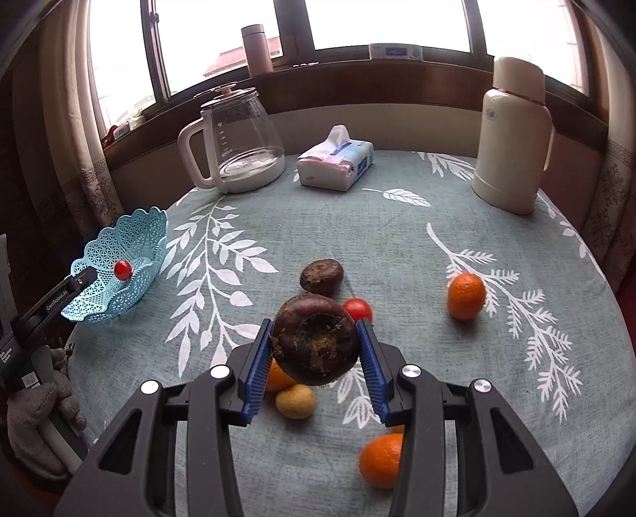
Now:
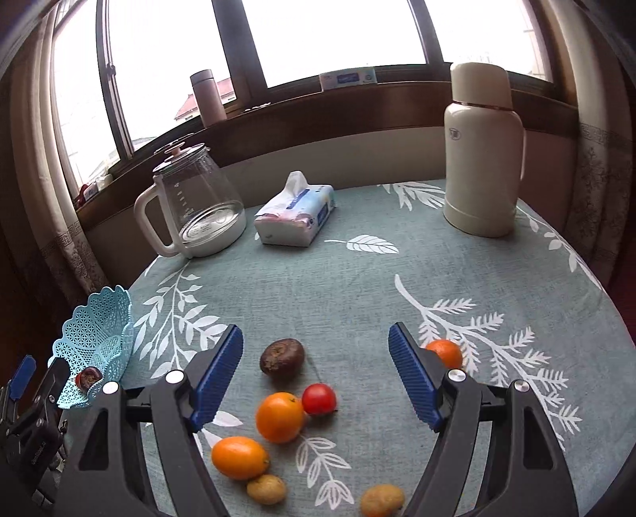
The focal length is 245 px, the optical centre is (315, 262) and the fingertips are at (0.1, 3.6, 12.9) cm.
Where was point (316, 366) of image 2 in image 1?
[352, 287]
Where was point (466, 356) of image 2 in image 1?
[487, 298]
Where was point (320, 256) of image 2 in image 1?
[358, 199]
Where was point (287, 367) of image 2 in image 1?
[329, 281]
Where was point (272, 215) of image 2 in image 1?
[315, 158]
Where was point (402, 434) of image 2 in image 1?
[430, 356]
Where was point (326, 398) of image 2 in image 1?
[364, 312]
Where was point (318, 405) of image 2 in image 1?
[357, 317]
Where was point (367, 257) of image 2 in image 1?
[401, 205]
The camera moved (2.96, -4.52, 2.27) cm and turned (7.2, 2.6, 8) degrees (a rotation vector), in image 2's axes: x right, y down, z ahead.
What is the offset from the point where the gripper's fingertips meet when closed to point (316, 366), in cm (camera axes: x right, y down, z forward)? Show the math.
Match in image 1: (352, 287)
Lens distortion: too large to triangulate
Depth by eye ~ 20.9 cm
Right of the camera ~ 0.0 cm
Down from the camera ~ 9.4 cm
Offset = (right, down, depth) - fingertips = (0.0, 9.4, 20.9) - (0.1, 3.6, 12.9) = (-0.1, 5.8, 8.0) cm
Between the fingers? no
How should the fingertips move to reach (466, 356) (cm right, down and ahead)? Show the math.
Match in image 1: (487, 298)
Lens distortion: too large to triangulate
Depth by eye ~ 17.3 cm
Right of the camera ~ 13.2 cm
Down from the camera ~ 8.2 cm
Offset = (right, down, depth) - fingertips = (13.2, 8.2, 17.3) - (0.1, 3.6, 12.9) = (13.1, 4.6, 4.4) cm
Between the fingers? no
